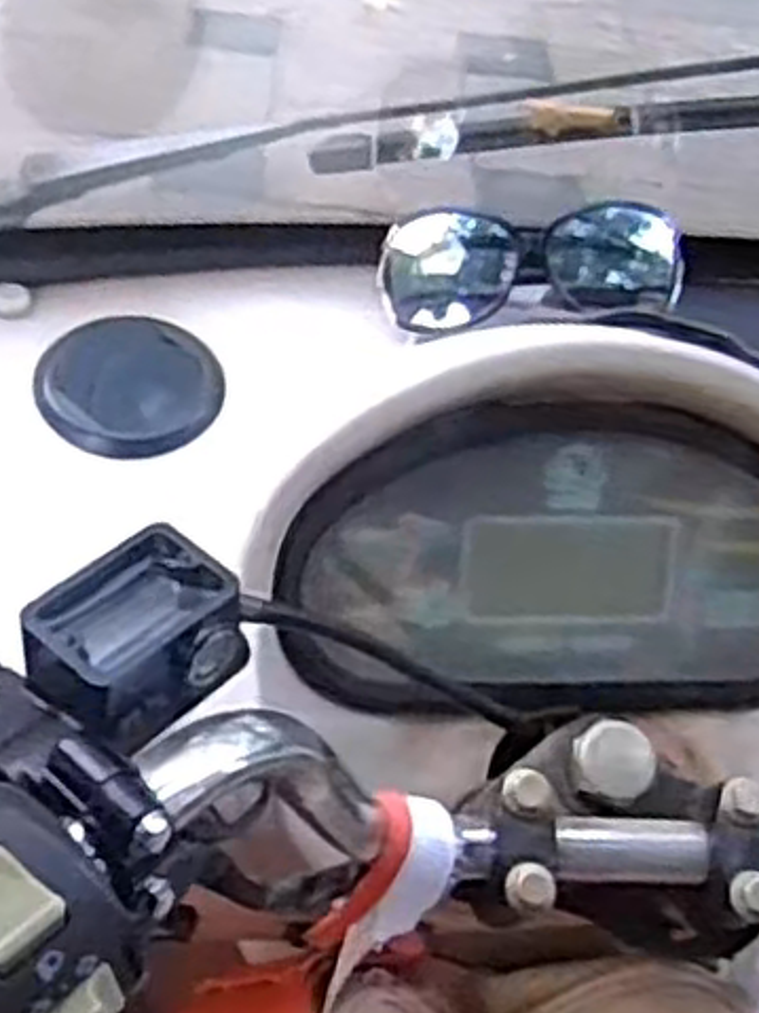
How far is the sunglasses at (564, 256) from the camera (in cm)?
62.4
